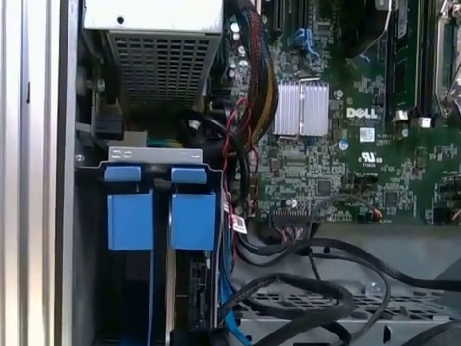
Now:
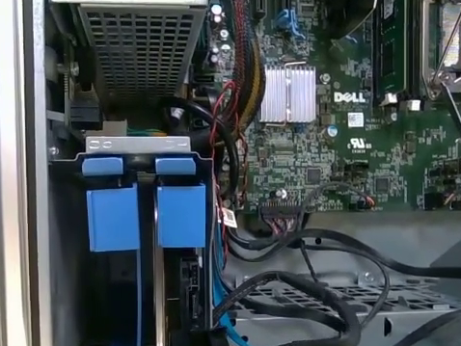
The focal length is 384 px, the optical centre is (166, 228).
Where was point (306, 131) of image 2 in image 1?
[318, 144]
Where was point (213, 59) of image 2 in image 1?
[231, 74]
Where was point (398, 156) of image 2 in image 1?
[408, 171]
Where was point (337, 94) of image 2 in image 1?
[349, 110]
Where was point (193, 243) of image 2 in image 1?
[203, 246]
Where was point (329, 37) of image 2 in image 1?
[343, 55]
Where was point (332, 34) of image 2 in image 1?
[346, 53]
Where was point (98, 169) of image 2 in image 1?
[119, 176]
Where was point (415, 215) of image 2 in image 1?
[423, 229]
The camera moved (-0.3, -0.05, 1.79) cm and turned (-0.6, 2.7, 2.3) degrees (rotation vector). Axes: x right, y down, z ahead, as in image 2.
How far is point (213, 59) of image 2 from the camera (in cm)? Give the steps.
Match in image 1: (231, 74)
Lens distortion: small
Corrected for the turn = (231, 74) rotated by (0.6, -2.7, -2.3) degrees = (206, 68)
Parallax in y = 68 - 59 = 9 px, too small to triangulate
Estimated depth ≈ 29.2 cm
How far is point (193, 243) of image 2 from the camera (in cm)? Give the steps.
Match in image 1: (203, 246)
Lens distortion: small
Corrected for the turn = (203, 246) rotated by (0.6, -2.7, -2.3) degrees = (185, 241)
Parallax in x = 185 - 193 = -8 px, too small to triangulate
Estimated depth ≈ 16.3 cm
